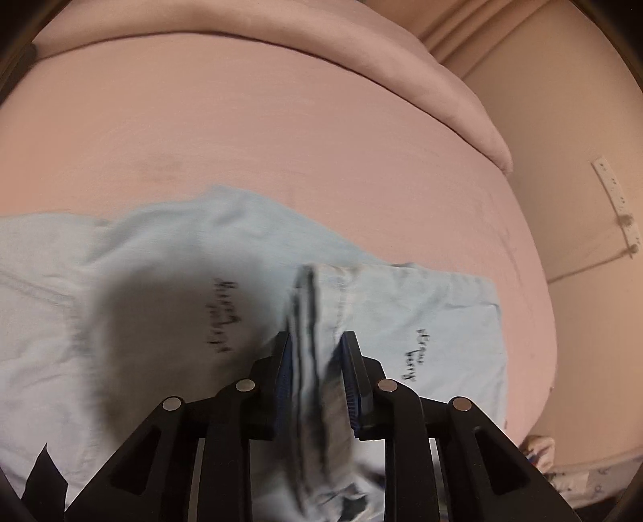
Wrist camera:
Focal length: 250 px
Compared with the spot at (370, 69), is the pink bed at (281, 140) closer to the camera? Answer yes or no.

Yes

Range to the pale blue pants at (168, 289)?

9.4 cm

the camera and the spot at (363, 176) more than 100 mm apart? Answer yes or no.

Yes

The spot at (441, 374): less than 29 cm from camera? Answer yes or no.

Yes

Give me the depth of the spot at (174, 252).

9.8 cm

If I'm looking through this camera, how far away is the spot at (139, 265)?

8.9 cm

